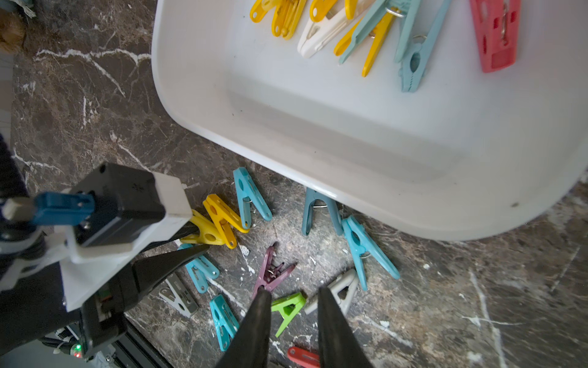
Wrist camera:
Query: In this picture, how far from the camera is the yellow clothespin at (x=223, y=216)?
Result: 20.8 cm, roughly.
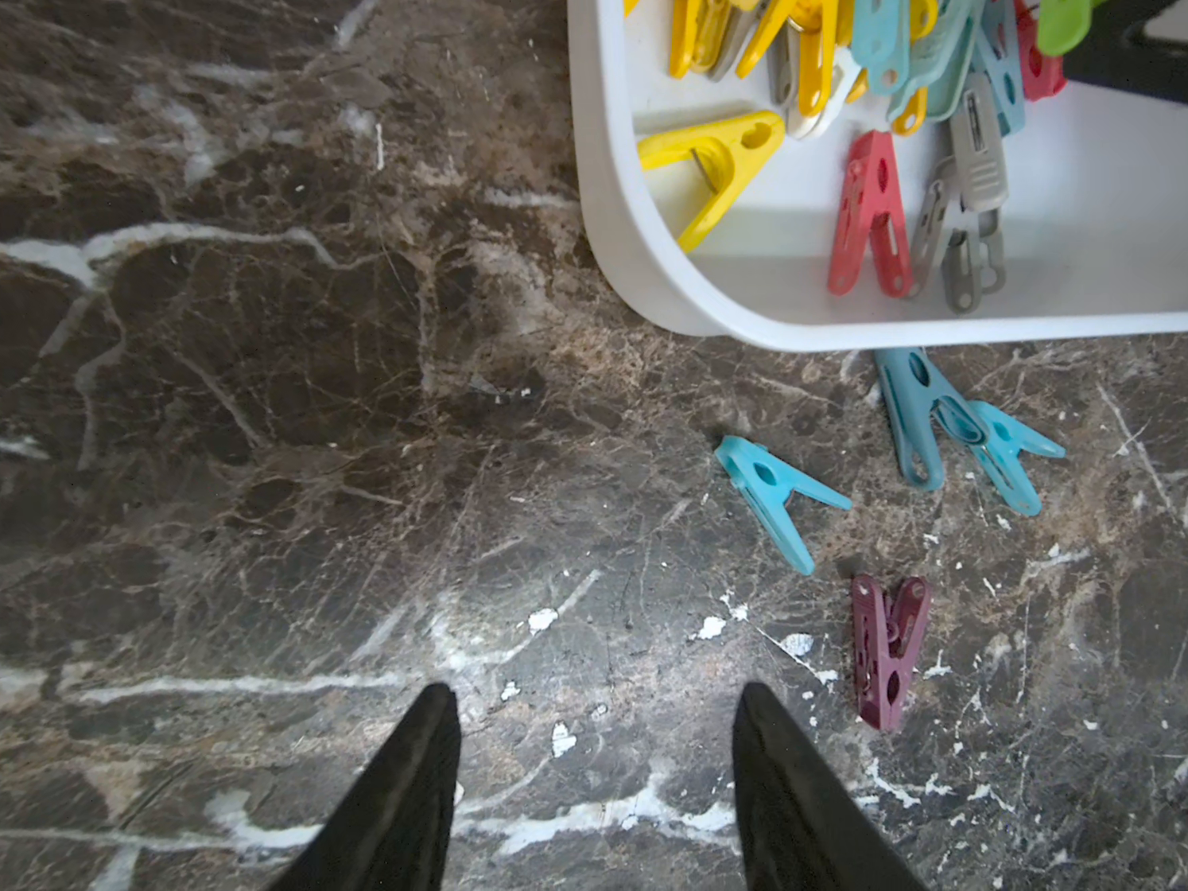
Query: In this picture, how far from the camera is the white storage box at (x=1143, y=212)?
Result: 21.1 cm, roughly.
